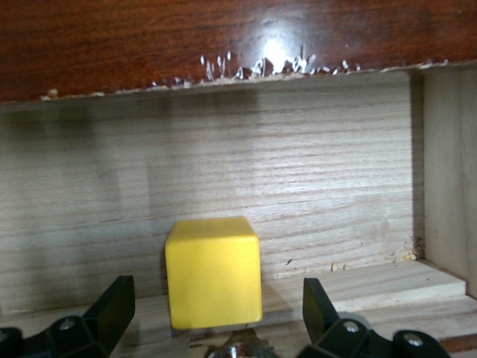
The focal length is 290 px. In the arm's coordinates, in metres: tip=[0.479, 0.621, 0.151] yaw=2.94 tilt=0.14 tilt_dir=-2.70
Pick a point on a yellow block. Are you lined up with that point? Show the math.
Yellow block: pixel (212, 253)
Where the gripper would land: (221, 285)
Error right in the picture ≈ -0.005 m
Error up in the picture ≈ 0.021 m
Picture right, in the arm's axes = (cos(yaw), sin(yaw)) = (cos(2.94), sin(2.94)) = (-0.980, 0.200)
Picture up, in the arm's axes = (-sin(yaw), cos(yaw)) = (-0.200, -0.980)
Move = error right * picture right + error up * picture up = -0.005 * (-0.980, 0.200) + 0.021 * (-0.200, -0.980) = (0.001, -0.022) m
Goal = tip + move = (0.479, 0.621) + (0.001, -0.022) = (0.480, 0.599) m
Distance to move = sqrt(0.001^2 + (-0.022)^2) = 0.022 m
Lined up (within 0.02 m)? 0.022 >= 0.02, so no
